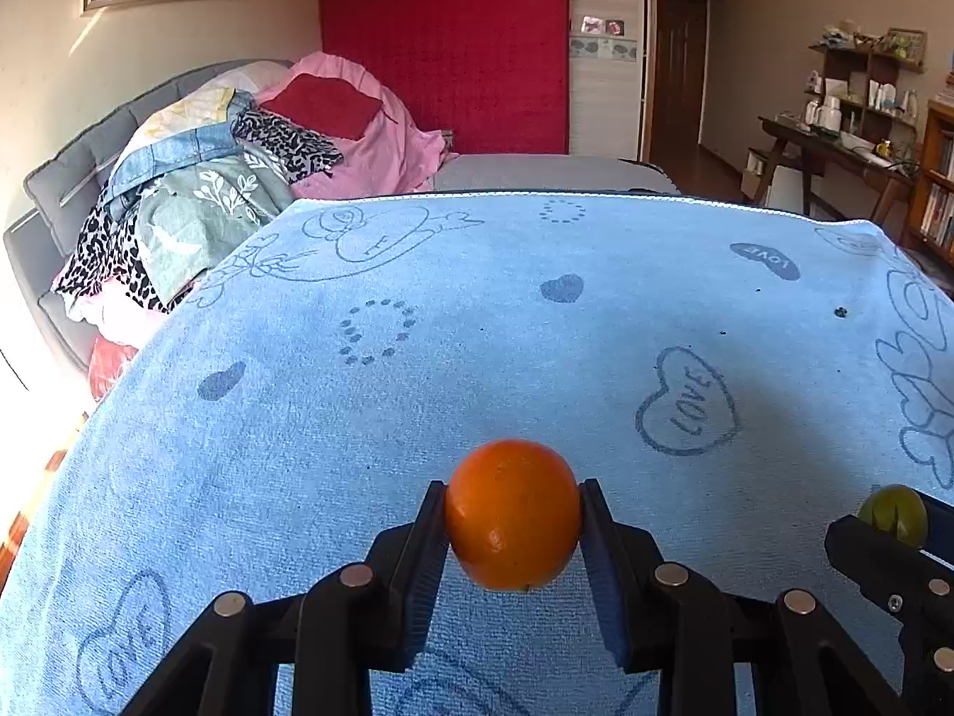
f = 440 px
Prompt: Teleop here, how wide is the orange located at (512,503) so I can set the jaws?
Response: Approximately 3.4 centimeters.

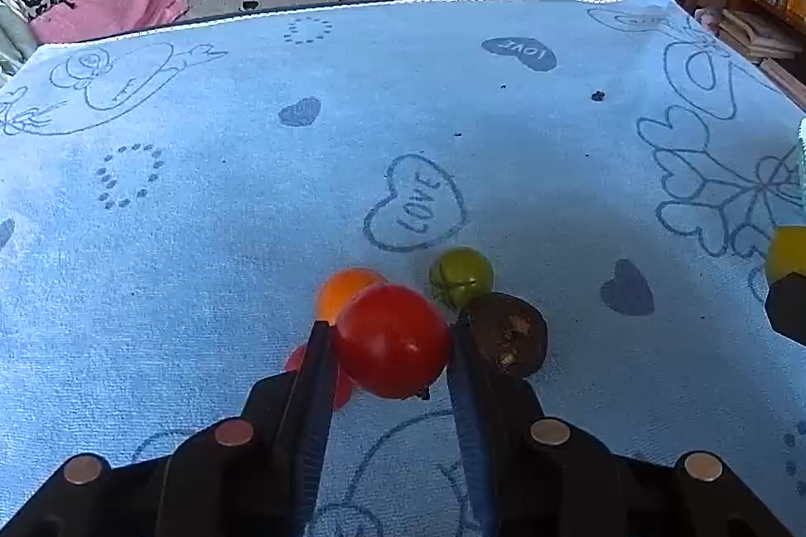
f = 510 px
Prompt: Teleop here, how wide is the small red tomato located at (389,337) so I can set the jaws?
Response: Approximately 2.7 centimeters.

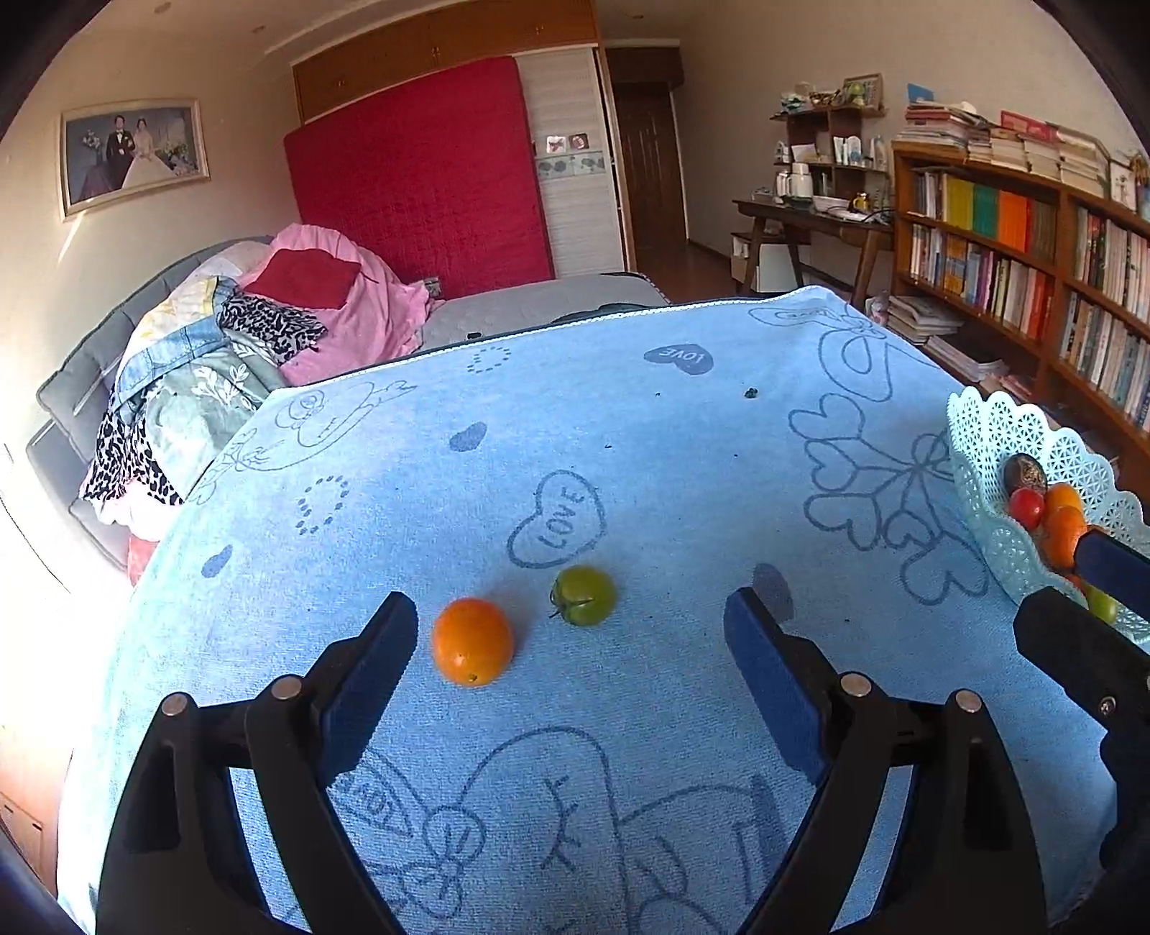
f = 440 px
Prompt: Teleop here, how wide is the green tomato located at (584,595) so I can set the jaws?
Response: Approximately 2.9 centimeters.

